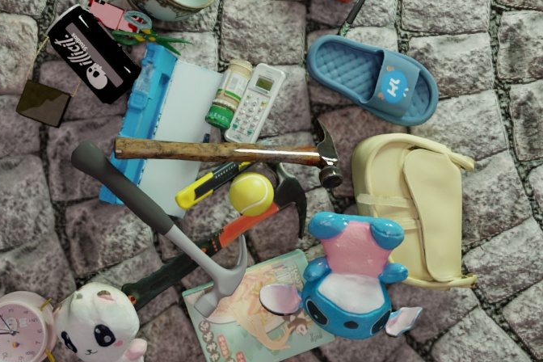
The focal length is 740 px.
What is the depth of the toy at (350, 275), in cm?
105.2
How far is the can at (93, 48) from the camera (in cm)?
113.6
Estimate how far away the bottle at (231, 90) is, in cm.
114.2
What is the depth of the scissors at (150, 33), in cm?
113.1
